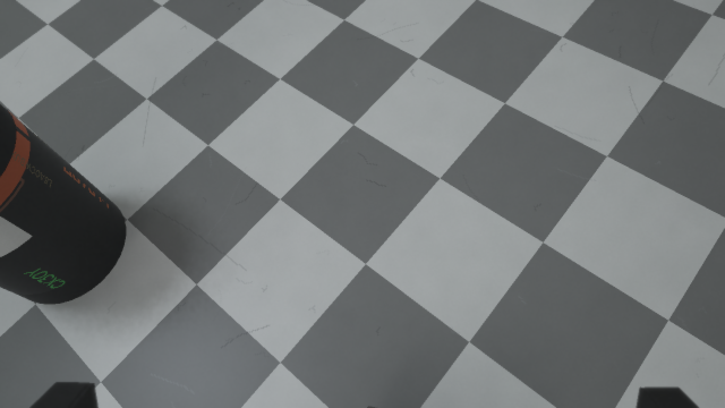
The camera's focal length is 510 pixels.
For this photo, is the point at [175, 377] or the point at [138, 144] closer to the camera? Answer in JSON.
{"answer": "point at [175, 377]"}
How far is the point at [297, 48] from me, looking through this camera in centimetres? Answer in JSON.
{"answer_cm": 31.2}
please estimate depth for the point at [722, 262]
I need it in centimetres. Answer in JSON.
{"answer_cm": 22.0}
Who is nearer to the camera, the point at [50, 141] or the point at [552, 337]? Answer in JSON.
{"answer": "point at [552, 337]"}
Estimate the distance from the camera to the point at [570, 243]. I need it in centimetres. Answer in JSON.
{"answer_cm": 23.2}
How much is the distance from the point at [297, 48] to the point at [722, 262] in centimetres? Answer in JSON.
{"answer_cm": 24.5}
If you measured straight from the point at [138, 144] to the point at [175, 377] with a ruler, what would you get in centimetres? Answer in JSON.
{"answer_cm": 13.6}
